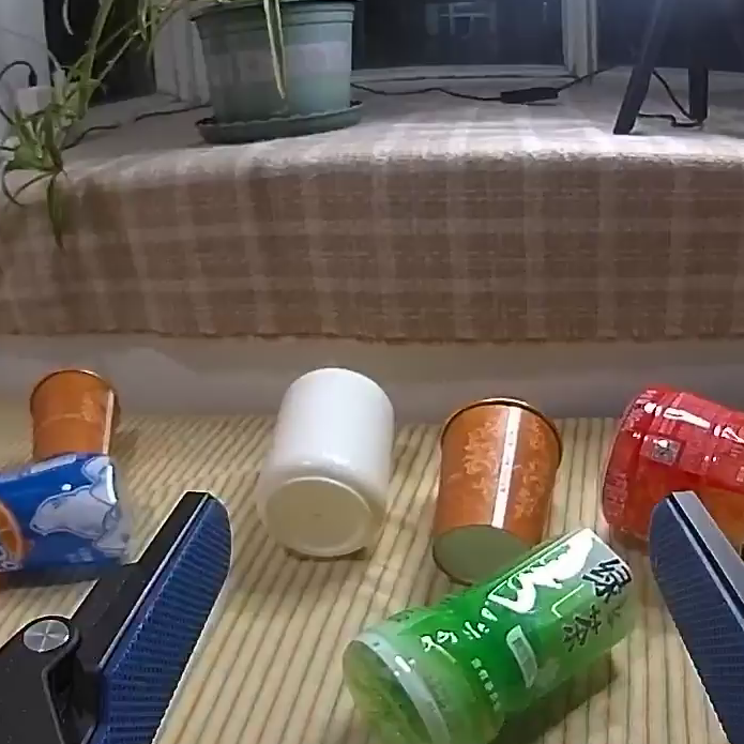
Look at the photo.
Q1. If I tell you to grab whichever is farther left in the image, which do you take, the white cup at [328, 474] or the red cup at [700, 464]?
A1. The white cup.

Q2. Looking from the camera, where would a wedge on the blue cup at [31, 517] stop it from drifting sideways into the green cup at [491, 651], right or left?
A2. Right.

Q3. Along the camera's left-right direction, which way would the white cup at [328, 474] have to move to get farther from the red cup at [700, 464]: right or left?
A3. Left.

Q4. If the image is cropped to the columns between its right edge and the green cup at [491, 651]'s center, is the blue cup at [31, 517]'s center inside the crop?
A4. No.

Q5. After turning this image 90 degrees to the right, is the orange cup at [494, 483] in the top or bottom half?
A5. Bottom.

